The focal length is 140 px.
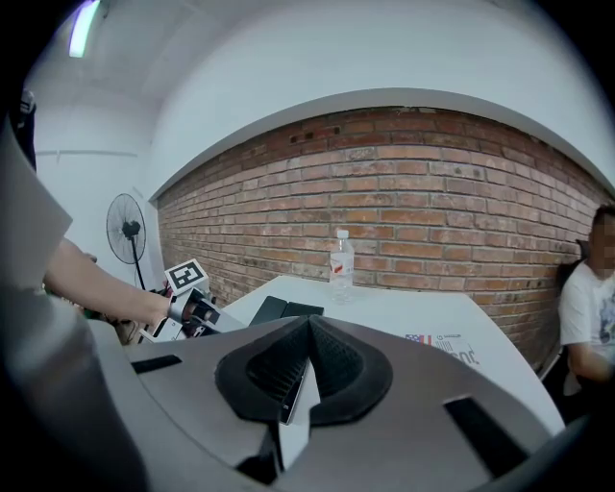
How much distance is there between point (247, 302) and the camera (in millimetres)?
446

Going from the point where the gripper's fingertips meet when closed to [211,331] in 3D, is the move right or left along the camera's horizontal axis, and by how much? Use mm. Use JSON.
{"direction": "left", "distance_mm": 141}

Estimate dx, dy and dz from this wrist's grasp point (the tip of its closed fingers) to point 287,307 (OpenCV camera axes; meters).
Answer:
(-0.031, 0.067, 0.156)

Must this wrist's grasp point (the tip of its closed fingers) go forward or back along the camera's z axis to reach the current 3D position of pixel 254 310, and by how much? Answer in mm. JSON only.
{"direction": "forward", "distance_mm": 296}

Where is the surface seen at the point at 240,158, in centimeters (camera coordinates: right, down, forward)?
(-38.1, -49.5, 70.8)

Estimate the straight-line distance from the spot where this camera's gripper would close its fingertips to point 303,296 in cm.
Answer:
41.1

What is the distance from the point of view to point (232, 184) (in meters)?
0.76

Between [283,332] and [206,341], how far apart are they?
0.05 metres

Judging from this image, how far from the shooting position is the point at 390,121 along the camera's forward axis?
0.40 meters

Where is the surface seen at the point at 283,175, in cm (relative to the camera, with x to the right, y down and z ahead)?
(-10.9, -31.8, 61.7)

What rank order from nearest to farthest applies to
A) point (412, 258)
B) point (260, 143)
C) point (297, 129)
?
point (412, 258)
point (297, 129)
point (260, 143)

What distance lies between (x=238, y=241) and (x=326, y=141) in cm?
68.5

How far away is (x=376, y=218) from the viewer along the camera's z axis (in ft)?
1.61

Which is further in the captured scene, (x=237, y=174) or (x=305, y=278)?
(x=237, y=174)

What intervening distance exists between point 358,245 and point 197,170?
4.206 ft

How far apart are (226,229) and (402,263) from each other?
0.94 meters

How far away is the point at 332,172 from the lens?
531 mm

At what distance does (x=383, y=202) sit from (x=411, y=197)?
10.1cm

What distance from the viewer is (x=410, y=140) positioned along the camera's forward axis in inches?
15.37

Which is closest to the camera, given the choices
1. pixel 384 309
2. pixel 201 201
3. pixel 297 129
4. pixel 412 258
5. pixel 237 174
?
pixel 384 309

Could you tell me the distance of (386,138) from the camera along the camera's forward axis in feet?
1.39

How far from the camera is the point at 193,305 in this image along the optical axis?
19.3cm

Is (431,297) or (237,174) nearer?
(431,297)

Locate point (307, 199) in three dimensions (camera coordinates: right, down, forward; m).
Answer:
(-0.004, -0.192, 0.590)

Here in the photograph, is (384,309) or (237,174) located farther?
(237,174)

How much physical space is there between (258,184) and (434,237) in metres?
0.80

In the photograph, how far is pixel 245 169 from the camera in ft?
2.31
